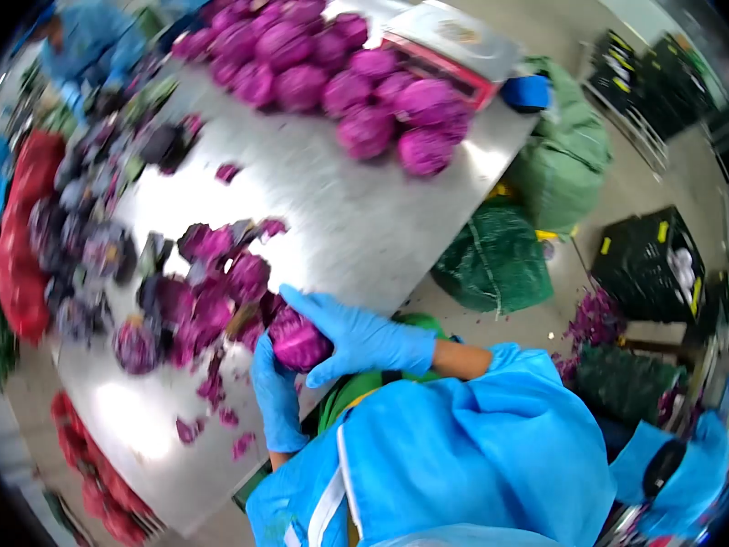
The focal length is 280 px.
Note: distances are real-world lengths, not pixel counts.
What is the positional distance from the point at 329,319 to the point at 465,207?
0.355 metres

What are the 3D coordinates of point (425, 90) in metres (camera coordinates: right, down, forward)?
(0.098, -0.296, 0.377)

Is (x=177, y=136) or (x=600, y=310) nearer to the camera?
(x=177, y=136)

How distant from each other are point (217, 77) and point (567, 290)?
1.801 metres

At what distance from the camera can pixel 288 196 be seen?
0.527 meters

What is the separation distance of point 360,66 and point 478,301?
0.861 meters

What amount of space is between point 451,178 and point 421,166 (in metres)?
0.106

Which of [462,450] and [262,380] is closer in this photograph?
[462,450]

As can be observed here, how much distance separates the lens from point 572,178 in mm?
570

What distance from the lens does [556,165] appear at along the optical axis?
0.592 metres

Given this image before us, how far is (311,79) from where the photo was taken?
46.7cm

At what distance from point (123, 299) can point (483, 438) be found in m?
0.721

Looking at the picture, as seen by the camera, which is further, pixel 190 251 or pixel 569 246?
pixel 569 246

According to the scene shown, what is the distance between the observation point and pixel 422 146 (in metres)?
0.443

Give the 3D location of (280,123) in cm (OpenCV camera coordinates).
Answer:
(-19.3, -33.7, 54.8)

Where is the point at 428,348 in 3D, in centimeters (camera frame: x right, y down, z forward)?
(7.1, 8.4, 30.2)

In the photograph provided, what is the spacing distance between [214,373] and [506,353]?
0.516m

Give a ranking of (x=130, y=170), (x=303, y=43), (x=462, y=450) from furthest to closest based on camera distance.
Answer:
(x=130, y=170), (x=303, y=43), (x=462, y=450)

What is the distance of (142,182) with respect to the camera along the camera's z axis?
1.721 ft

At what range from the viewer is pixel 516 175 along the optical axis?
0.826m

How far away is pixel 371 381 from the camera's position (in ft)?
1.432

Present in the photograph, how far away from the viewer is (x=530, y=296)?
0.824m

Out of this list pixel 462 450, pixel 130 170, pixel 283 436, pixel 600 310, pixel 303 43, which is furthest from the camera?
pixel 600 310
